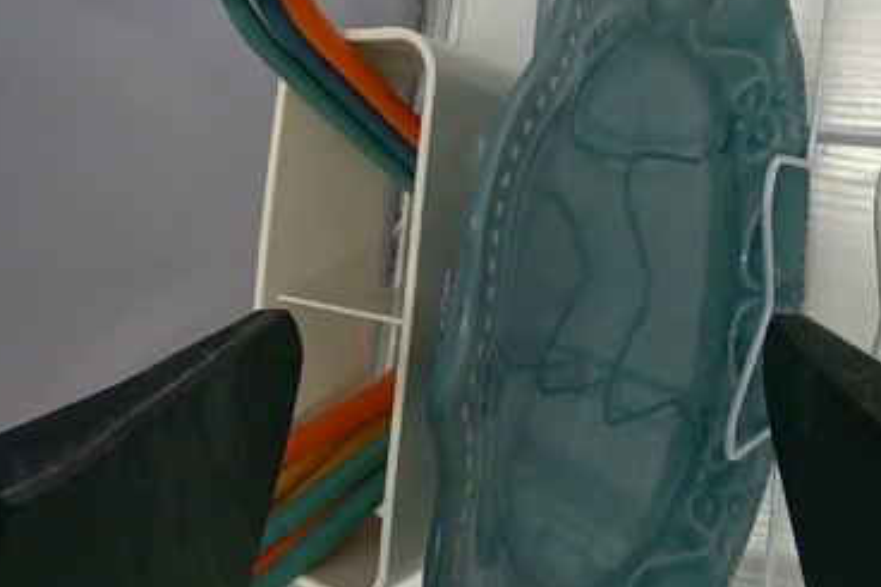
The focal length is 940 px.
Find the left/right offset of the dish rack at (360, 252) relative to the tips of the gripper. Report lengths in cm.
4.8 centimetres left
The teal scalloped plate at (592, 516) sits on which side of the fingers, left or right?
right
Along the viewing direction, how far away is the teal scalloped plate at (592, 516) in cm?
roughly 21.6 centimetres
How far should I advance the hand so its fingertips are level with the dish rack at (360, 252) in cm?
roughly 6.6 centimetres
